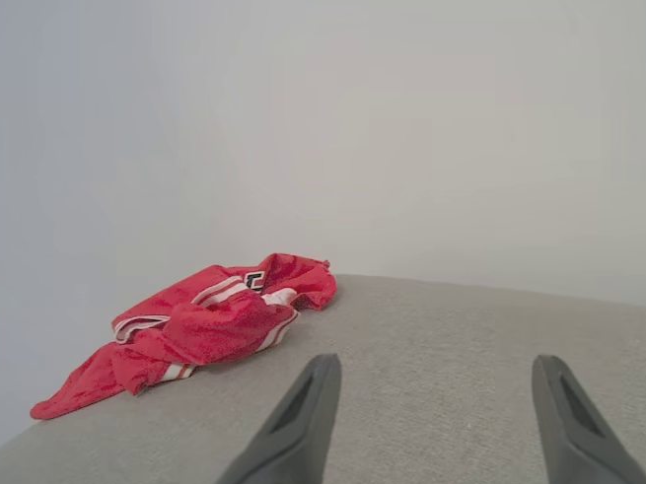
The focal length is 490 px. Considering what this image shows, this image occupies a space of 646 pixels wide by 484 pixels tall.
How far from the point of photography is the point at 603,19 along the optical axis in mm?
418

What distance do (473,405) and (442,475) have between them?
0.056 metres

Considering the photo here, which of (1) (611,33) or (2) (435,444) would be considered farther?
(1) (611,33)

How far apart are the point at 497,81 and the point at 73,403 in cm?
51.4

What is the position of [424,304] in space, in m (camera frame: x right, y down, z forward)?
(0.091, 0.057, 0.434)

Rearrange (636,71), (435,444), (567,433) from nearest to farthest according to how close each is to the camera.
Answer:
(567,433) < (435,444) < (636,71)

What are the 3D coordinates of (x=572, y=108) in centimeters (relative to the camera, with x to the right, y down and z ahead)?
(25.0, -13.7, 46.4)

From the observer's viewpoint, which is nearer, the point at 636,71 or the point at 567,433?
the point at 567,433

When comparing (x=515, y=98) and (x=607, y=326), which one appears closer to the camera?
(x=607, y=326)

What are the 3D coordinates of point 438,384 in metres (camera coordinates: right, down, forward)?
(0.076, 0.097, 0.316)

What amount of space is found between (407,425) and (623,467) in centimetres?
23.8

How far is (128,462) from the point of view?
36.1 centimetres

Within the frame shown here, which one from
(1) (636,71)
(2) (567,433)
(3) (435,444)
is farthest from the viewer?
(1) (636,71)

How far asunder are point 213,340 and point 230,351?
1.6 centimetres

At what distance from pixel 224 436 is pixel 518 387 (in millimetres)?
202

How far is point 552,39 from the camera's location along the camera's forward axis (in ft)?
1.492

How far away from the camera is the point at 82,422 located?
1.458 ft

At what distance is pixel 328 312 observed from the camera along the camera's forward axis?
1.564 ft

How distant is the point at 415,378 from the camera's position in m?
0.330

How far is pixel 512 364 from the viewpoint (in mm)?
311

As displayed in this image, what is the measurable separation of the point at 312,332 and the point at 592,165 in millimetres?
330

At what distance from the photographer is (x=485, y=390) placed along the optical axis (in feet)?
0.965

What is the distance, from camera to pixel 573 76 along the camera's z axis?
1.487ft
